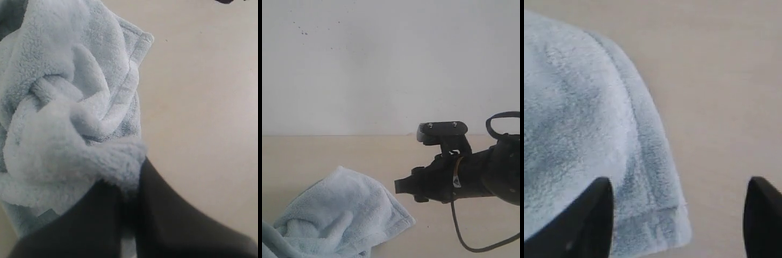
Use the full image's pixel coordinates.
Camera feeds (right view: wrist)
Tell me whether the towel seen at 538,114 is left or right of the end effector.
left
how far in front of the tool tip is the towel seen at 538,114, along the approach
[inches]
4.7 in
